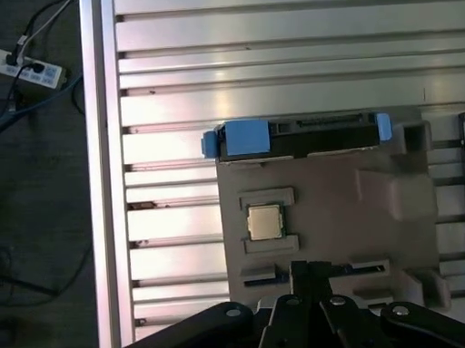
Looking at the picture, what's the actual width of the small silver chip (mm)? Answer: About 34 millimeters.
